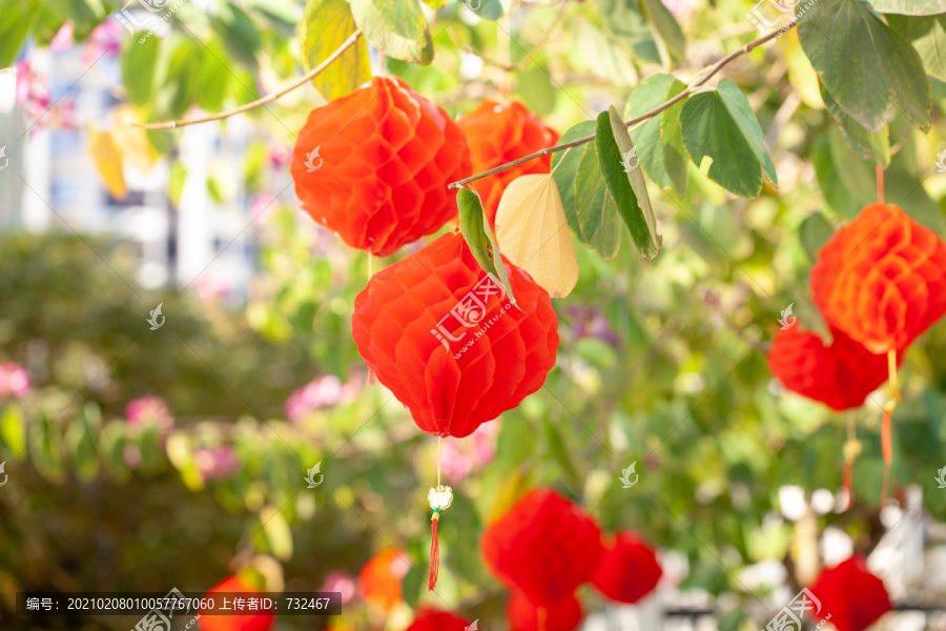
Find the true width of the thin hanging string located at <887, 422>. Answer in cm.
Best guess: 0.7 centimeters.

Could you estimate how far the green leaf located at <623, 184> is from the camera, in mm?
The green leaf located at <623, 184> sits about 428 millimeters away.

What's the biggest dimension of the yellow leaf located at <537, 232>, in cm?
around 6.2 centimeters

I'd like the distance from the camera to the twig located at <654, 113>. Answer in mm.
Around 447 millimeters.

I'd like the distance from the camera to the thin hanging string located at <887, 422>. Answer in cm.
About 59.0 centimeters.

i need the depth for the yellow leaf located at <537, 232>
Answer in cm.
About 46.8 centimeters from the camera.

